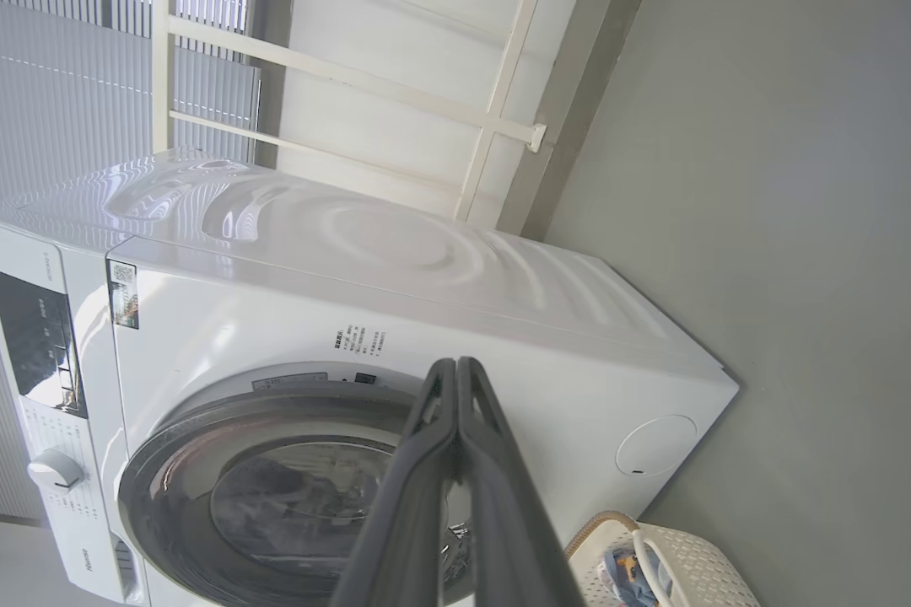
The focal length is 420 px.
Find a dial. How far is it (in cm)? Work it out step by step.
Pixel: (54, 469)
Edge pixels: (38, 455), (70, 487)
Size in the image = sqrt((70 - 38)^2 + (487 - 455)^2) = 45 px
Actual size: about 4.8 cm
Distance from the camera = focal length * actual size / size in the image = 420 * 4.8 / 45 = 44.8 cm
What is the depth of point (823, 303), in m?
0.43
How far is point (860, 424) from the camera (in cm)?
37.4
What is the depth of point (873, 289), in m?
0.39
